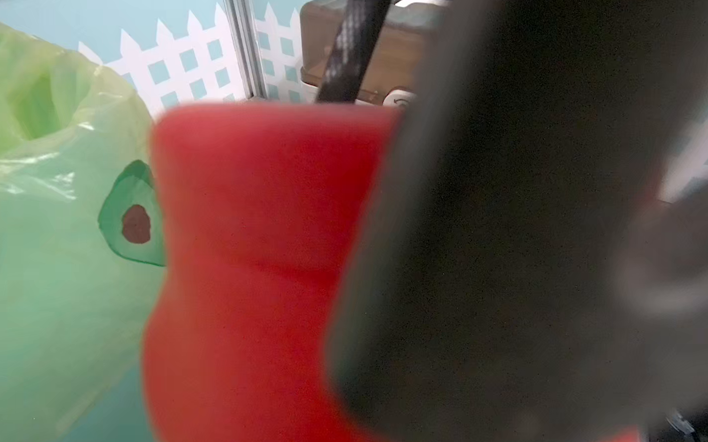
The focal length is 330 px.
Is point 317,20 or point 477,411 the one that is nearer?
point 477,411

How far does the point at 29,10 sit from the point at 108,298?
494 millimetres

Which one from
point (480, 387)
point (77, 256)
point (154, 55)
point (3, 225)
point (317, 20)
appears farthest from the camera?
point (154, 55)

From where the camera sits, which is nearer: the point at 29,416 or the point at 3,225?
the point at 3,225

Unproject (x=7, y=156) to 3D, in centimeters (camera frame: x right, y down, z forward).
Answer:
(-10.0, -1.7, 10.4)

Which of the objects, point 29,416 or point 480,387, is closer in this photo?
point 480,387

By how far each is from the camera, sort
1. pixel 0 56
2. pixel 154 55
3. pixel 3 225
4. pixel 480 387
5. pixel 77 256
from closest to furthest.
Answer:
pixel 480 387 → pixel 3 225 → pixel 77 256 → pixel 0 56 → pixel 154 55

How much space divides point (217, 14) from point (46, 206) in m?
0.656

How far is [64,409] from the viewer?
0.462 feet

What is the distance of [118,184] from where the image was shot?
128 millimetres

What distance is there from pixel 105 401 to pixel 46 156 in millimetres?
107

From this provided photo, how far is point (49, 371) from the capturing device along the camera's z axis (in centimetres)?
12.9

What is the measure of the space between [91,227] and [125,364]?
2.76 inches

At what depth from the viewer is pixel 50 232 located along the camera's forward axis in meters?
0.112

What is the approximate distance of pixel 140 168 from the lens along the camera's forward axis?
0.456ft

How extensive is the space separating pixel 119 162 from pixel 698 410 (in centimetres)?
43.2

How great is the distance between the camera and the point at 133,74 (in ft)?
1.799

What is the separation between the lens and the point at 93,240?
0.125 m

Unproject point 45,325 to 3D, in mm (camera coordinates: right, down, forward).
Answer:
(-103, 33, 121)

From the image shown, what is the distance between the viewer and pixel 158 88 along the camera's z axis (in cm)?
58.5

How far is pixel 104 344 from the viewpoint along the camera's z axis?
145 millimetres

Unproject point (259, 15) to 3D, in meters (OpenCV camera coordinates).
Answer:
(-0.181, -0.374, 0.663)
